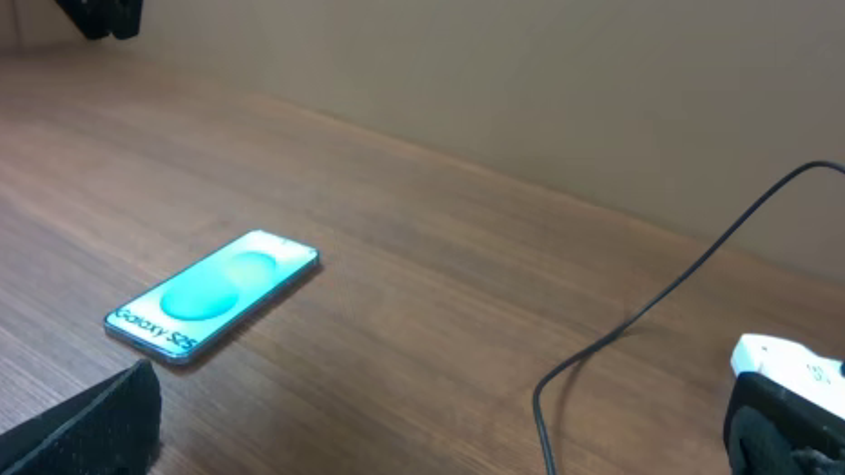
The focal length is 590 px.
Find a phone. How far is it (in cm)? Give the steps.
Pixel: (202, 301)
Edges: (134, 345), (305, 245)
Size in the image = sqrt((305 - 134)**2 + (345 - 245)**2) = 198 px
Physical size ~ 14.1 cm
Depth = focal length * physical size / size in the image = 590 * 14.1 / 198 = 42.0 cm
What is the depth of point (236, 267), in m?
0.426
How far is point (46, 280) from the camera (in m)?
0.400
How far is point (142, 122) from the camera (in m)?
0.674
